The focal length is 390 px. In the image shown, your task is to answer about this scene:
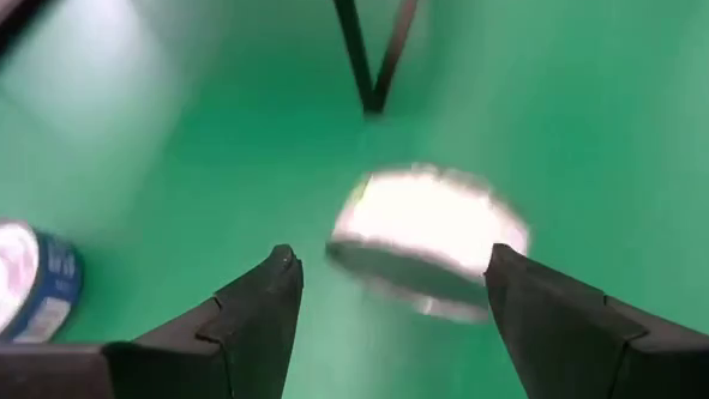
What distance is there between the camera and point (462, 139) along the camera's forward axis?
0.251m

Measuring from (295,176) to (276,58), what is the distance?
116 millimetres

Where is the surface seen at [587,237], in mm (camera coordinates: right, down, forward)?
(127, 21, 210)

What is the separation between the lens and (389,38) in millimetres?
302

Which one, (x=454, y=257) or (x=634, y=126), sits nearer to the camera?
(x=454, y=257)

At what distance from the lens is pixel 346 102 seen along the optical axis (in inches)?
11.13

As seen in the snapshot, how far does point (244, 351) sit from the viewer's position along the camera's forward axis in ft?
0.217

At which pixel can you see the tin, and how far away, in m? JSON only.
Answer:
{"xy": [426, 239], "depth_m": 0.137}

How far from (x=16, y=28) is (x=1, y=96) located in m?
0.104

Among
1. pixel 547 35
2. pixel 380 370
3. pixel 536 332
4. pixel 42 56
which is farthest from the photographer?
pixel 42 56

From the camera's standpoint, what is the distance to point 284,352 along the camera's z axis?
3.48 inches

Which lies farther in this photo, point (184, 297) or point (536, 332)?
point (184, 297)

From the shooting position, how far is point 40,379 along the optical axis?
0.118 feet

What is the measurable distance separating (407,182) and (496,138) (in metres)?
0.126

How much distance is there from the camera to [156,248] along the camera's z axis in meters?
0.257

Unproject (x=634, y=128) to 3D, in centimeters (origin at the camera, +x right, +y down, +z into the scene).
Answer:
(17.0, -4.3, 23.2)

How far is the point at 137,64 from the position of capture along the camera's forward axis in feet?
1.135

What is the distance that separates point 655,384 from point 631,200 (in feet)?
0.653
